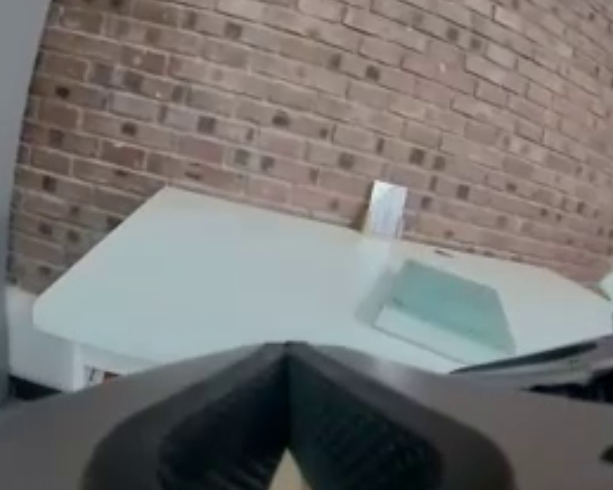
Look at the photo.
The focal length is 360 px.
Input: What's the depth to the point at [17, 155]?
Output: about 698 mm
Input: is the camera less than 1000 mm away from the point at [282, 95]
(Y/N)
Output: Y
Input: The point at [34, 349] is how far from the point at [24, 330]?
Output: about 61 mm
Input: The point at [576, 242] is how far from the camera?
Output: about 1157 mm
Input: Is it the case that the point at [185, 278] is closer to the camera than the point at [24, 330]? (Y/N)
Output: Y
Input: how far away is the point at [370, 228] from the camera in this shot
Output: about 901 mm
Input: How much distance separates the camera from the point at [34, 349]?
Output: about 843 mm
